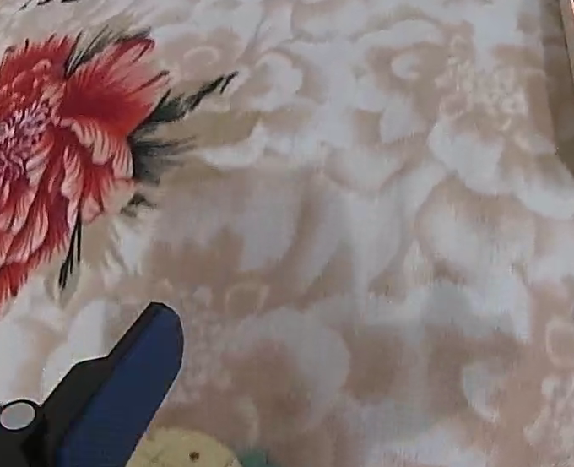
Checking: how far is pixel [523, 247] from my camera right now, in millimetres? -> 232 millimetres
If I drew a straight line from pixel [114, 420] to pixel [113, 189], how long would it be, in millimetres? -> 227 millimetres
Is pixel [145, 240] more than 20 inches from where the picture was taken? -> nope
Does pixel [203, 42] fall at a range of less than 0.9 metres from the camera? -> yep
